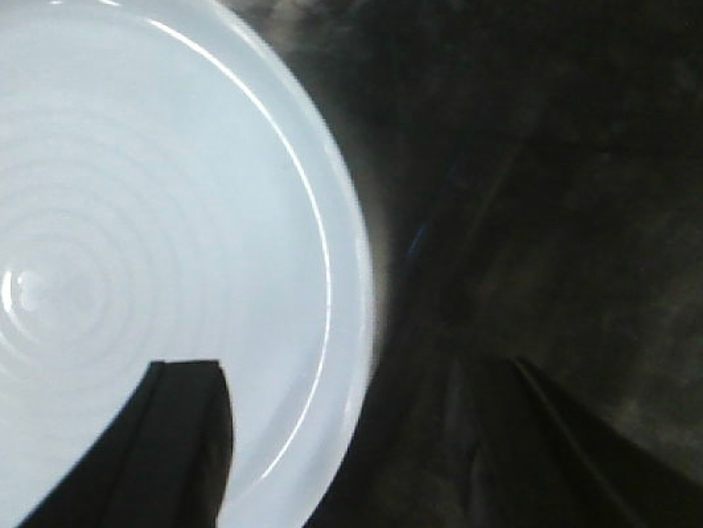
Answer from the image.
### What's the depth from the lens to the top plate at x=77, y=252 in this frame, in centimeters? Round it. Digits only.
19

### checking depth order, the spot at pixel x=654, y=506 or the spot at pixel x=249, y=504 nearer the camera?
spot at pixel x=654, y=506

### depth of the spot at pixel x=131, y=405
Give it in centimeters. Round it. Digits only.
10

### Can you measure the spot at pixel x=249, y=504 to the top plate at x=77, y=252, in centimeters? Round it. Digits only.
9

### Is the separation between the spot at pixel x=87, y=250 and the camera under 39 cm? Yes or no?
yes

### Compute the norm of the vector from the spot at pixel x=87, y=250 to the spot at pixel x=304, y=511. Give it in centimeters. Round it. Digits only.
10

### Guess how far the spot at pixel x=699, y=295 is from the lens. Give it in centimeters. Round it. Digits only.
18

